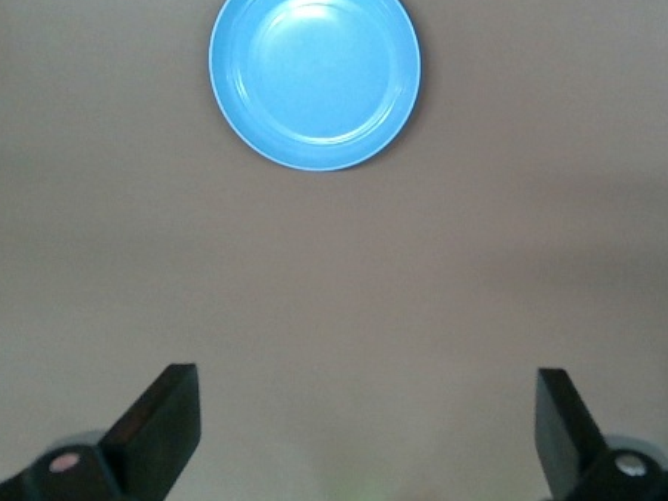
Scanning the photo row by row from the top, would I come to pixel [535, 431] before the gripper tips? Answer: No
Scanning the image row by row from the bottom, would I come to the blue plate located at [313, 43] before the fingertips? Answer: No
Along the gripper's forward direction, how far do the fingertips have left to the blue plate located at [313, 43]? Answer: 15.9 inches
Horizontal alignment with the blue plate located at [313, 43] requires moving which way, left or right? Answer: Left
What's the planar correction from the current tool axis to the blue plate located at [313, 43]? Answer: 3.1 inches left and 5.4 inches up
